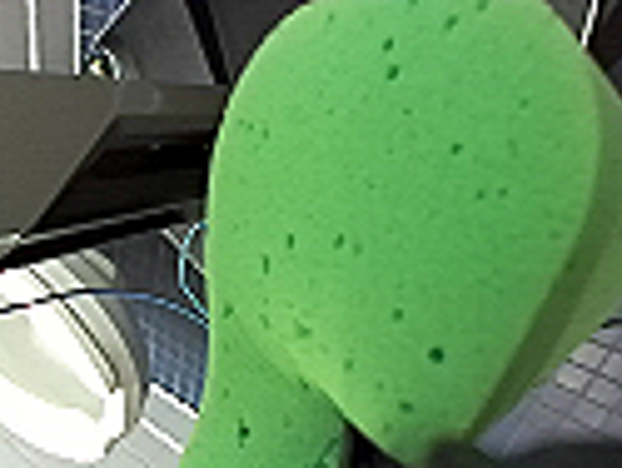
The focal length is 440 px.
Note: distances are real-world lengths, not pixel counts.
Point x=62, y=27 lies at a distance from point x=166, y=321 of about 30.5 inches.
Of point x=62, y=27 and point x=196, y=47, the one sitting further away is point x=62, y=27.
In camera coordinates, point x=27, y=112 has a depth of 8.0 inches.
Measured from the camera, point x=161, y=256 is 43.5 inches away.
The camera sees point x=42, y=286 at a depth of 25.9 inches.
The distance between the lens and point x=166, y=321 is 45.5 inches.
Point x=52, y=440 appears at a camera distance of 33.0 inches.
